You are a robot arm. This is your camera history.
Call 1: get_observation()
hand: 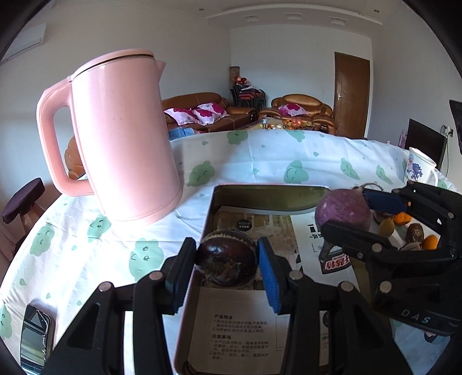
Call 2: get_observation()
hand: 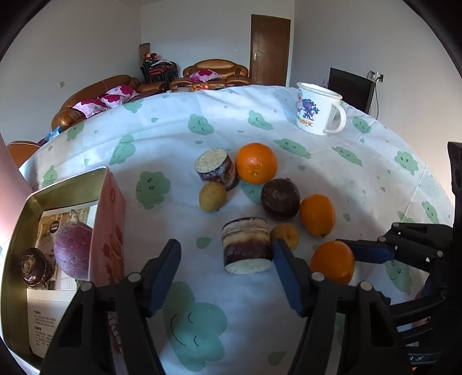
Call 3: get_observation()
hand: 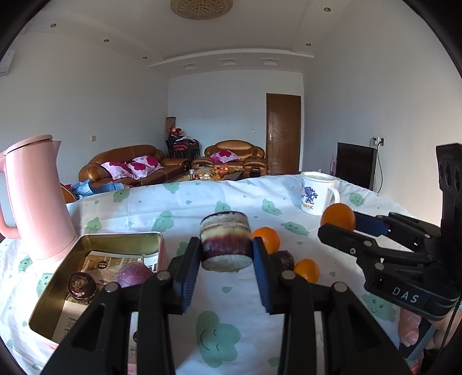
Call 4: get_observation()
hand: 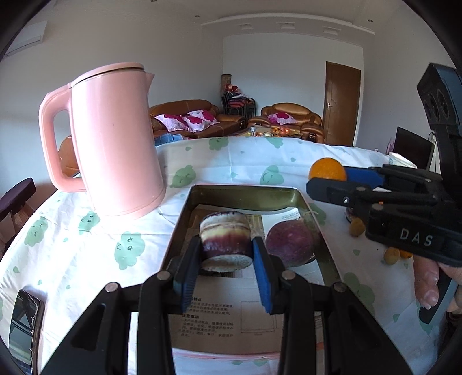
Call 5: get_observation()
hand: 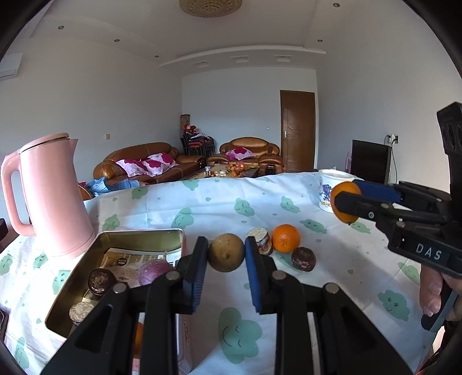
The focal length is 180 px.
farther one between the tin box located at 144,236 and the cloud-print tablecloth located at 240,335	tin box
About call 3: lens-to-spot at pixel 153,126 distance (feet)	12
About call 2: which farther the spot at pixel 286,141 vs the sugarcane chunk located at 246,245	spot at pixel 286,141
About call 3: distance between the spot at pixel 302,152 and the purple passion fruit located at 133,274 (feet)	15
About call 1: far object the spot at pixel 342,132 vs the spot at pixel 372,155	spot at pixel 342,132
